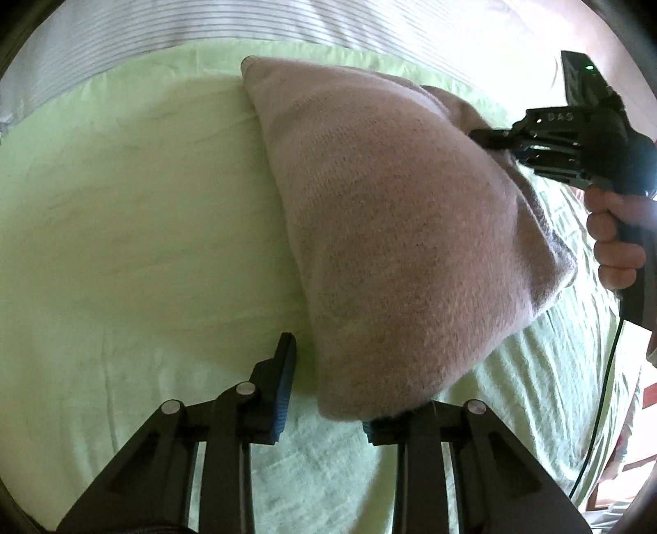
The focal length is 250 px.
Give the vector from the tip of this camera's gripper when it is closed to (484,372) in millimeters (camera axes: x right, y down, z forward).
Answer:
(102, 28, 1)

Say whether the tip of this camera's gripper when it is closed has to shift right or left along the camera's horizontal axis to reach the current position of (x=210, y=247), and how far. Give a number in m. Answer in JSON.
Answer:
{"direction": "left", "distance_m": 0.059}

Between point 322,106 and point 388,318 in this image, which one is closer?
point 388,318

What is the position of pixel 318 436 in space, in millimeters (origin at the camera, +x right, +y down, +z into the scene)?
(-3, 71, 96)

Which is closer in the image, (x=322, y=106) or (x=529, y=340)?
(x=322, y=106)

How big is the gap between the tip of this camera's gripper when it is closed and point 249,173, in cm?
11.4

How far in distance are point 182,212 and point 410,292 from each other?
126 millimetres

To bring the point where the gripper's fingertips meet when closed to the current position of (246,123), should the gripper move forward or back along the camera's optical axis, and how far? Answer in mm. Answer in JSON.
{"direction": "forward", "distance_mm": 43}

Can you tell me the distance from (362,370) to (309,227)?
2.28 inches

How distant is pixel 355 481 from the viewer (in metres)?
0.088

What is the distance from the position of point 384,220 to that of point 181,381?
106mm

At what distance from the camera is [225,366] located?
0.101 meters

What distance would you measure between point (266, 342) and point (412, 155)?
0.336 ft

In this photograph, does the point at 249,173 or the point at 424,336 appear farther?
the point at 249,173

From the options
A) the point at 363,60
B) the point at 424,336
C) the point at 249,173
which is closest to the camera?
the point at 424,336

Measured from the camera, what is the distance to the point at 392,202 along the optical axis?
0.281 feet

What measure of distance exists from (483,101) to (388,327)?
0.580m

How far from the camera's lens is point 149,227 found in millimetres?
117

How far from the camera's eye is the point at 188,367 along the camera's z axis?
3.75 inches

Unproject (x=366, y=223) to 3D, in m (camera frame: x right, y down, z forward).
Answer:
(0.014, -0.018, 0.087)

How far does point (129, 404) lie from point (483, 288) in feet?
0.505

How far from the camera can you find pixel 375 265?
0.084 metres

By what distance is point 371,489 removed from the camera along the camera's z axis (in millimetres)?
88

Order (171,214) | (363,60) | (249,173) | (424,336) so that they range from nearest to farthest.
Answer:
1. (424,336)
2. (171,214)
3. (249,173)
4. (363,60)

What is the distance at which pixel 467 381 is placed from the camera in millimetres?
129

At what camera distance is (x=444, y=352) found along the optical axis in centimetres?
7.0

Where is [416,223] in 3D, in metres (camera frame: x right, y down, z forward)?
(0.031, -0.017, 0.082)
